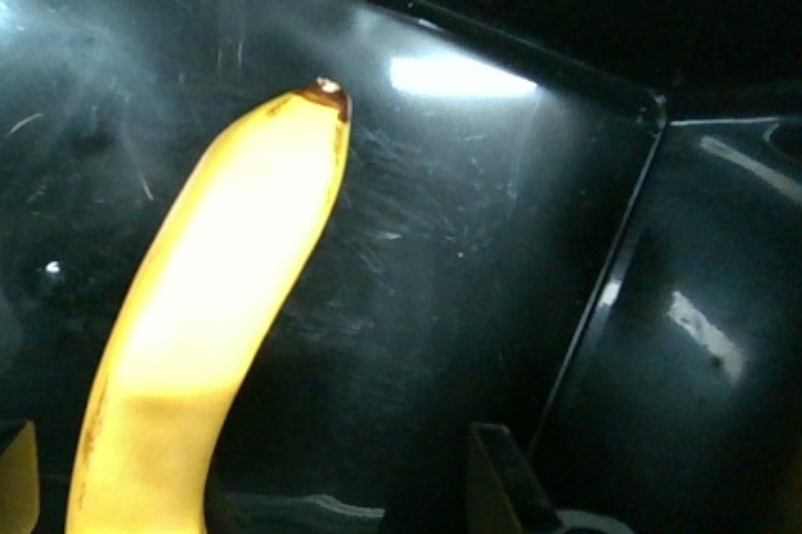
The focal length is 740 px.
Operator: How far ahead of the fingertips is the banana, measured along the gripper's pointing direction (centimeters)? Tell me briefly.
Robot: 1.4 cm in the pointing direction.
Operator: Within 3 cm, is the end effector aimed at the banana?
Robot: Nope.
